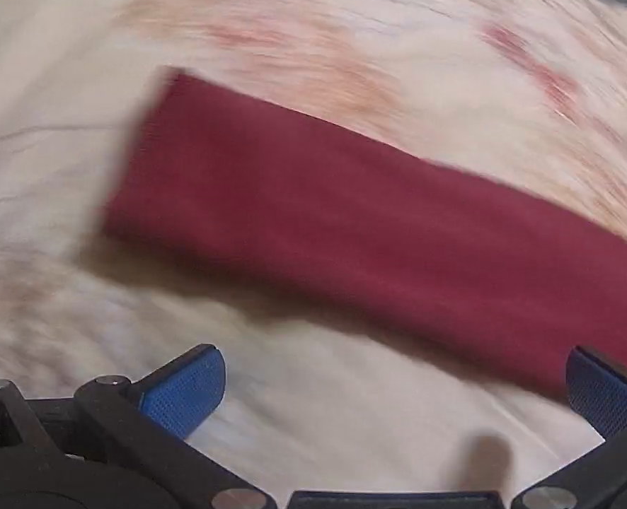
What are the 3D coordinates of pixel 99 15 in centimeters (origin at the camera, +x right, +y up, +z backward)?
(-11.7, 12.1, -24.3)

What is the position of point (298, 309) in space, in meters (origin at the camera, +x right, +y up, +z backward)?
(-0.005, -0.017, -0.164)

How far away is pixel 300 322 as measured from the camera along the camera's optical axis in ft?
0.532

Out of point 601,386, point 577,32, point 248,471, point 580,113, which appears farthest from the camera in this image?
point 577,32

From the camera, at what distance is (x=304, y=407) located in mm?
145

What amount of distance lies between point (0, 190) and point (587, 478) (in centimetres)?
20.9

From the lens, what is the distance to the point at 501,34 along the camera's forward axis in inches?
19.15

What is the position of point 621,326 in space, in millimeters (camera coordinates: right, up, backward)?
(127, -32, -194)

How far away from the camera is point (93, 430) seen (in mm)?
87

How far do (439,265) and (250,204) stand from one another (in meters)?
0.070

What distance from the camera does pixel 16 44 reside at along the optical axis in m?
0.225

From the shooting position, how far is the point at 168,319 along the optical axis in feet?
0.524

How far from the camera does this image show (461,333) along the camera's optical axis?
0.560 ft

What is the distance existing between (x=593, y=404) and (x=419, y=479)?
5.2 cm

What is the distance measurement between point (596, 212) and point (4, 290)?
11.82 inches

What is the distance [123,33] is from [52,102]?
0.184 feet

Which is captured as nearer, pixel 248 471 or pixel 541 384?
pixel 248 471

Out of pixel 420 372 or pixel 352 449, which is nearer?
pixel 352 449

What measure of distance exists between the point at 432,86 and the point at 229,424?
25.7 centimetres

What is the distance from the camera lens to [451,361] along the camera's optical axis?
169 mm

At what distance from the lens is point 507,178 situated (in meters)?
0.267

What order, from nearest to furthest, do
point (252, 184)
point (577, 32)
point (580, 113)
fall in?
point (252, 184)
point (580, 113)
point (577, 32)
